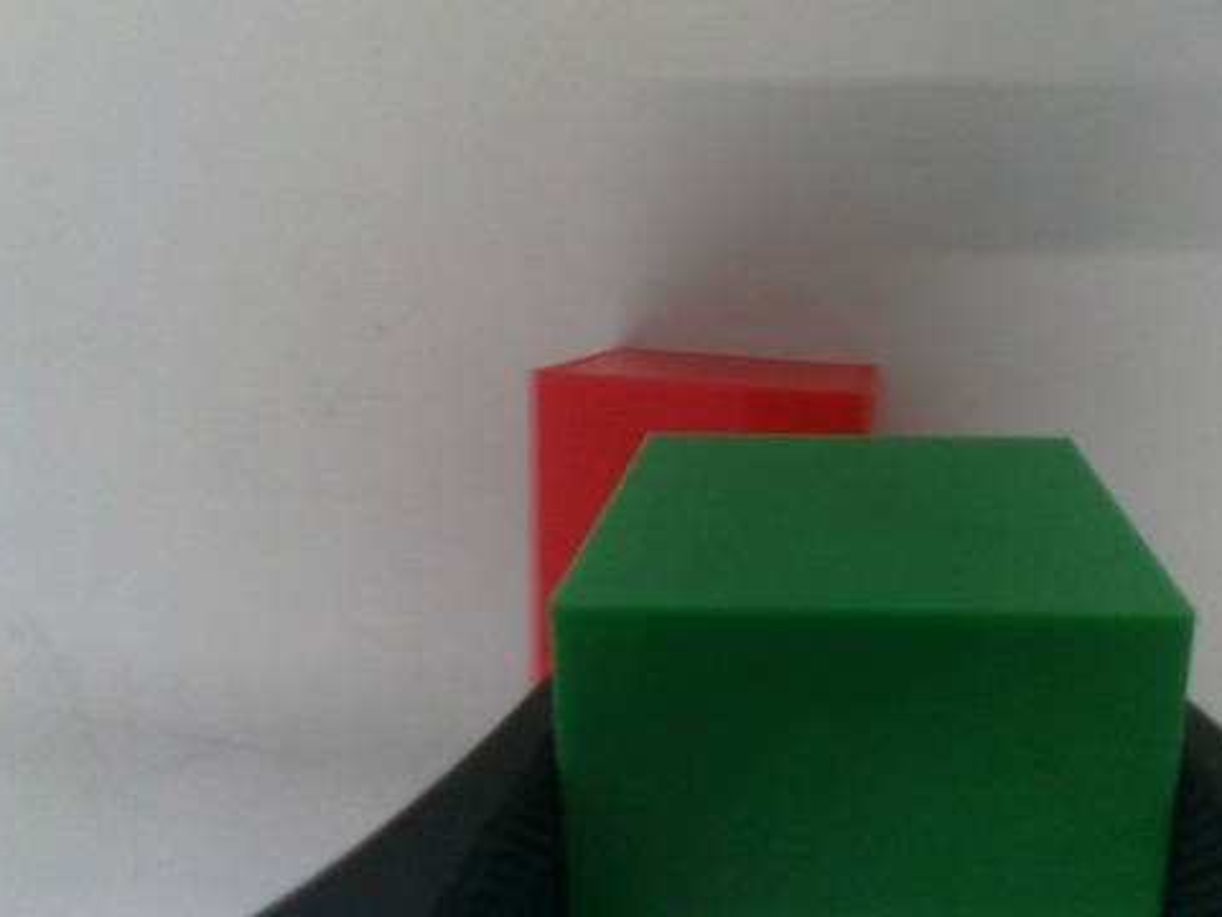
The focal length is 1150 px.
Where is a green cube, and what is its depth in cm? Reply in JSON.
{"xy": [871, 620], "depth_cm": 9.6}
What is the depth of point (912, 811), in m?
0.100
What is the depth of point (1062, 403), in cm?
21.1
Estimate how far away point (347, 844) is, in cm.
23.4
